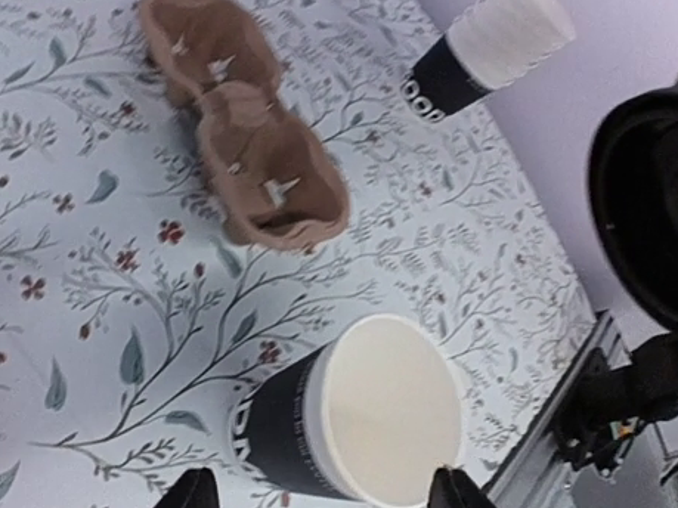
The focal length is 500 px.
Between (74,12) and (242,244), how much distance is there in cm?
21.7

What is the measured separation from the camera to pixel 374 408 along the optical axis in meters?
0.244

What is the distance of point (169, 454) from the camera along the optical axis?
0.793 ft

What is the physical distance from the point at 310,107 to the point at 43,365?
309 millimetres

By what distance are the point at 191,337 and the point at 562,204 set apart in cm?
62.0

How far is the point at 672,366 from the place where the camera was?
43.1 centimetres

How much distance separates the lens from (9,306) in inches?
8.53

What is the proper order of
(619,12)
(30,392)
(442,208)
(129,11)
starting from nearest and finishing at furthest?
(30,392) < (129,11) < (442,208) < (619,12)

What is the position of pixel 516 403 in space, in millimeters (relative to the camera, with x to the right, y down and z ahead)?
(172, 145, 453)

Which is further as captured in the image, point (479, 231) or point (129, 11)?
point (479, 231)

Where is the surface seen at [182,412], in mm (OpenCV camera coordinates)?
(-85, 87, 256)

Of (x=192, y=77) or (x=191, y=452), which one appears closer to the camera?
(x=191, y=452)

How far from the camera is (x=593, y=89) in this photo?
2.084 feet

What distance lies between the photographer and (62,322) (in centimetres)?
23.2

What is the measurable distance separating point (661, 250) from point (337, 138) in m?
0.324

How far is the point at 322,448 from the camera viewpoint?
0.592 ft

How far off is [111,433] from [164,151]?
0.183 metres

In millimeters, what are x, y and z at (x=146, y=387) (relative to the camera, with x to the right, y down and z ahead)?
(-102, 72, 249)

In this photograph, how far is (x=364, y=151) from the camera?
45.5 cm

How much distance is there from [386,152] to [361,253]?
0.422ft

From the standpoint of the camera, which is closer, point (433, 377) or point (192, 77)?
point (433, 377)

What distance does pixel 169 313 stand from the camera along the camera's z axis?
27.6cm

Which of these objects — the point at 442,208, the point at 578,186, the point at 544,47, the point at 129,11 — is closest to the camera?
the point at 129,11
